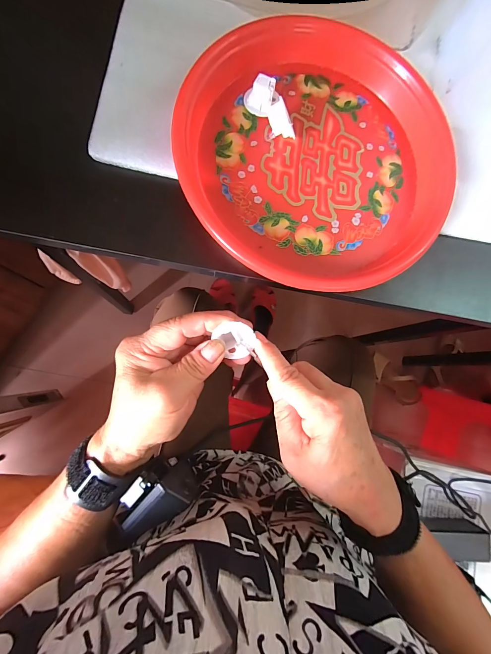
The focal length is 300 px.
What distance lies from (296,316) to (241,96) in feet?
3.624

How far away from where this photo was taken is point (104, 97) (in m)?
0.253

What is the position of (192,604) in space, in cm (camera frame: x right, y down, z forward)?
(-2.8, 14.7, 15.7)

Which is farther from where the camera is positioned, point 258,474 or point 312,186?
point 258,474

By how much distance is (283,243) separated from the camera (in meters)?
0.256

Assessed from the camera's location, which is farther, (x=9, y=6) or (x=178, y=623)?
(x=9, y=6)

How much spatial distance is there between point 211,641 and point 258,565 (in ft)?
0.148

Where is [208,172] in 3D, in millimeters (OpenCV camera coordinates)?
(-32, -133, 253)

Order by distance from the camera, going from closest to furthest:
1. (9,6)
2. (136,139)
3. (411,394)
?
(136,139) < (9,6) < (411,394)

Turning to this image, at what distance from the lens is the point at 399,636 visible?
166 mm

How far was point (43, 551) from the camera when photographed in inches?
8.46

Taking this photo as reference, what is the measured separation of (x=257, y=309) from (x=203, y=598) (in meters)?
0.806

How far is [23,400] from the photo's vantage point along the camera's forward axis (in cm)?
63.0

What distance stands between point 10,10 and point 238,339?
0.421m

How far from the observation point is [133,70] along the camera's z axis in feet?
0.849

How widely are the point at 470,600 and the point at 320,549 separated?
13.9 centimetres

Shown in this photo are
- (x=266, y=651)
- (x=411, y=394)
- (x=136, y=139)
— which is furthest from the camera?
(x=411, y=394)

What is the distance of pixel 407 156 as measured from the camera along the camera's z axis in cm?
28.4

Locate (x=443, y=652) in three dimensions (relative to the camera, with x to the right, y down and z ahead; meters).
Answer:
(0.145, 0.239, 0.216)

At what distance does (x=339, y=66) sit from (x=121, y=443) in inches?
15.13

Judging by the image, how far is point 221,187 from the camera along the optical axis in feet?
0.835

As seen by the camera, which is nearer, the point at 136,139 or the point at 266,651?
the point at 266,651

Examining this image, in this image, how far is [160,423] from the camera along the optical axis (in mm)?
199
